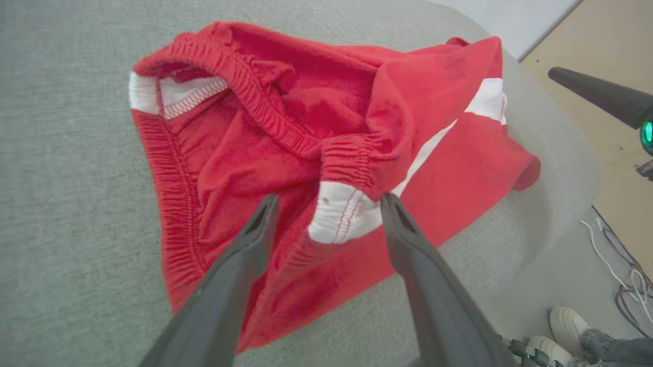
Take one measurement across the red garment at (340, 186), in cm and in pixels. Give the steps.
Actual size ≈ 16.1 cm
Opposite edges: (291, 36), (372, 285)
Size in the image = √((372 - 291)² + (285 - 36)²) = 262 px
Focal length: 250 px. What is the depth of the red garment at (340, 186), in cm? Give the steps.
Distance from the camera = focal length × actual size / size in the image = 250 × 16.1 / 262 = 15.4 cm
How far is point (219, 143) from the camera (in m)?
0.142
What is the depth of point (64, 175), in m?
0.112
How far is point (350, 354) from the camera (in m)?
0.142
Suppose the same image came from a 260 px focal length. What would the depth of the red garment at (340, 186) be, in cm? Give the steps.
Distance from the camera = focal length × actual size / size in the image = 260 × 16.1 / 262 = 16.0 cm
